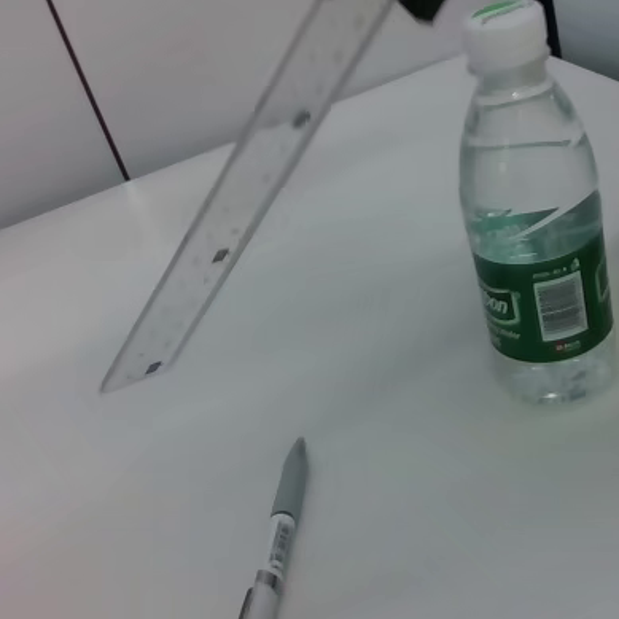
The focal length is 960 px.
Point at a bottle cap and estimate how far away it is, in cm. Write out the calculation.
Position in the image: (505, 32)
Opposite edges: (465, 43), (546, 27)
Size in pixels = √((546 - 465)² + (43 - 27)²) = 83 px
Real size ≈ 3.1 cm
Distance from the camera = focal length · real size / size in pixels = 960 · 3.1 / 83 = 35.9 cm
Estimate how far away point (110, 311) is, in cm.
63.0
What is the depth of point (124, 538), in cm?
44.6
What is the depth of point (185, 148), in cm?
83.3
